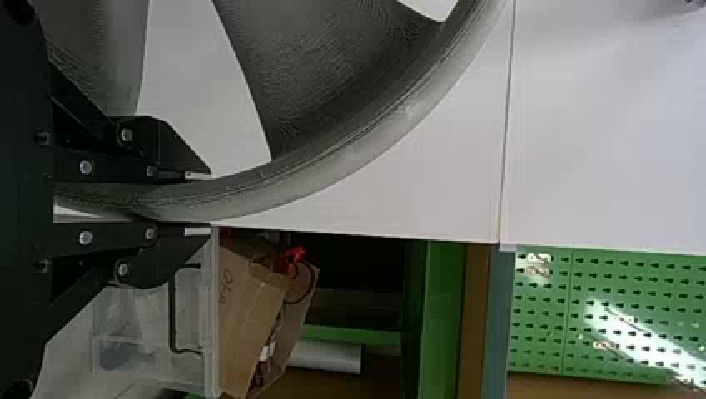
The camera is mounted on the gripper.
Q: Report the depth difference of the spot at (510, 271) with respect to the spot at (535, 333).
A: -0.851 m
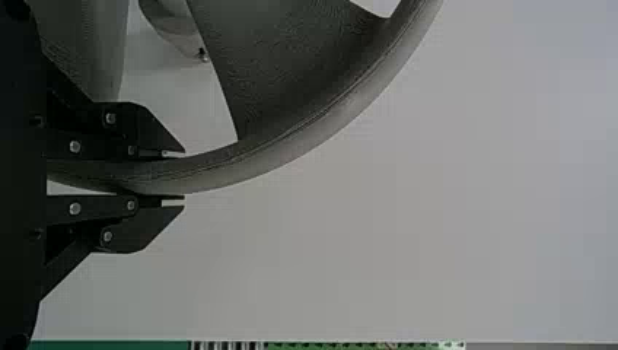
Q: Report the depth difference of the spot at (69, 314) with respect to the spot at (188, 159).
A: 0.164 m
